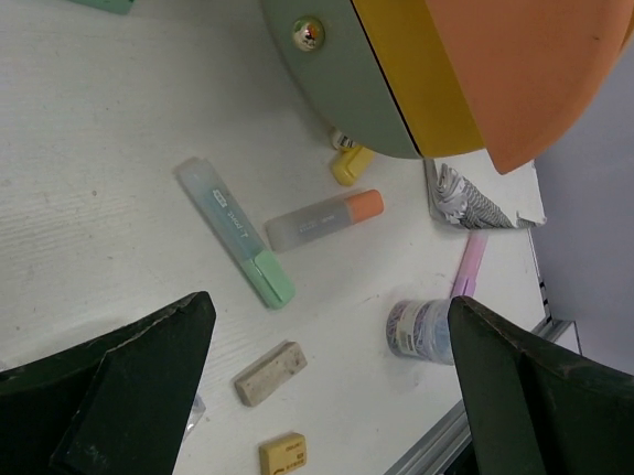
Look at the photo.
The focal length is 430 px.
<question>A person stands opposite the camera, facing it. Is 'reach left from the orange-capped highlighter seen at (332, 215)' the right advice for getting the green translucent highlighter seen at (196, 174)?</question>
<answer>No</answer>
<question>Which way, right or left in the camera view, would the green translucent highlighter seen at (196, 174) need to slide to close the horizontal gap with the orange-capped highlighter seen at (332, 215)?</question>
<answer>Right</answer>
